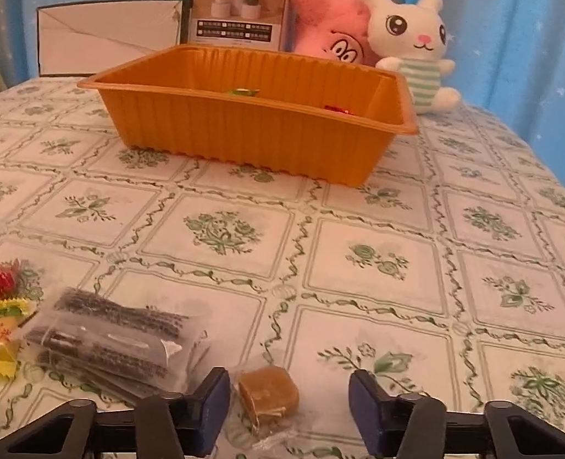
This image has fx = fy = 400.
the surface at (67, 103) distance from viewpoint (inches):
18.2
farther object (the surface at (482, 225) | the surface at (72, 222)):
surface at (482, 225)
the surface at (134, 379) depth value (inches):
5.8
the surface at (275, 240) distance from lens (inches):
10.3
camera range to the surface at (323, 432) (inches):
6.0
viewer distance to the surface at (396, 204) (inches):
12.6
